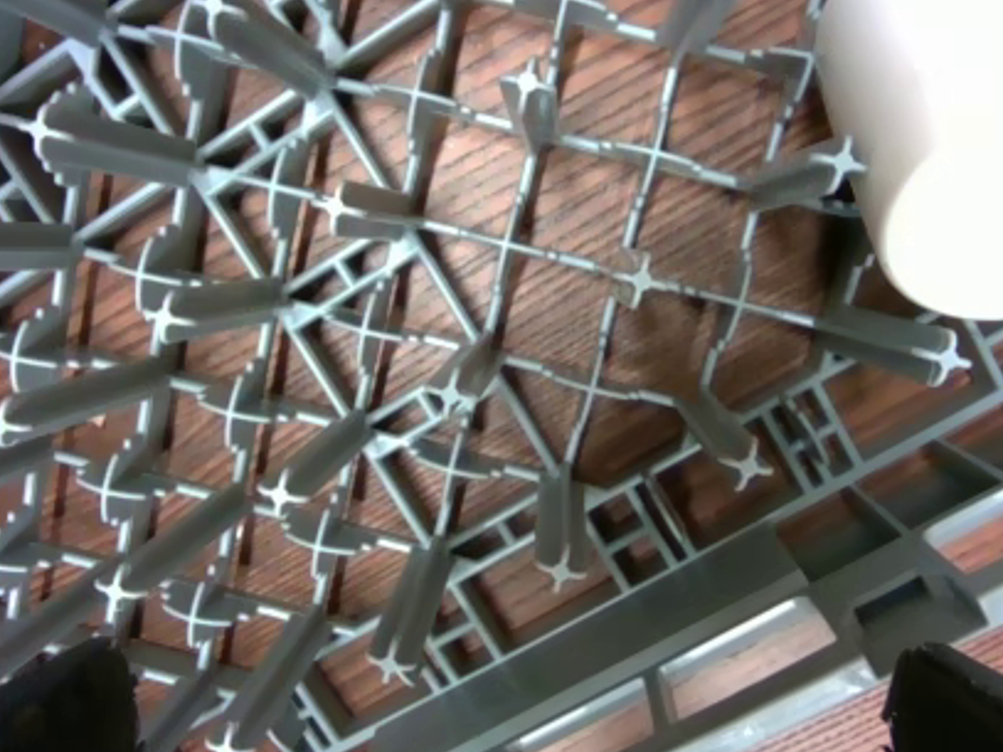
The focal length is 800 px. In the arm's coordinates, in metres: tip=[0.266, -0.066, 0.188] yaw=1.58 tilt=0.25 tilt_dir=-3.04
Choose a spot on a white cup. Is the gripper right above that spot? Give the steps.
White cup: pixel (989, 48)
Going straight down, the gripper lands at: (530, 392)
Offset right in the image ≈ 0.097 m
Offset up in the image ≈ 0.092 m
Image right, in the arm's axes = (cos(yaw), sin(yaw)) = (cos(1.58), sin(1.58)) = (-0.009, 1.000)
Image up, in the arm's axes = (-sin(yaw), cos(yaw)) = (-1.000, -0.009)
Move = offset right × image right + offset up × image up = 0.097 × (-0.009, 1.000) + 0.092 × (-1.000, -0.009) = (-0.093, 0.096) m
Target = tip + move = (0.266, -0.066) + (-0.093, 0.096) = (0.173, 0.030) m
Distance to move = √((-0.093)² + 0.096²) = 0.134 m
Lined up (within 0.02 m)? 0.134 ≥ 0.02, so no
